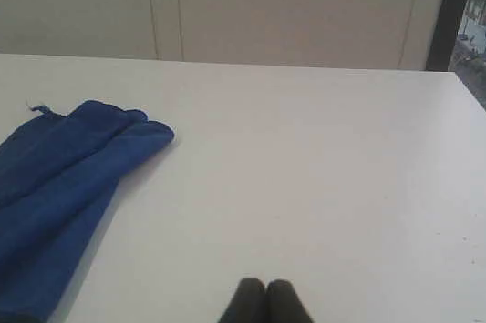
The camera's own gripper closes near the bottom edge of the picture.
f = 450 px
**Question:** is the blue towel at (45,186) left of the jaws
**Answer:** Yep

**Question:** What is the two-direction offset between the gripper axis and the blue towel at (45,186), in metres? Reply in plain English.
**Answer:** Aligning the claw with the blue towel at (45,186) in gripper coordinates takes 0.186 metres left and 0.058 metres down.

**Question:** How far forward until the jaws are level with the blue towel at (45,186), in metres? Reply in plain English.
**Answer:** The axial distance from the jaws to the blue towel at (45,186) is 0.270 metres.

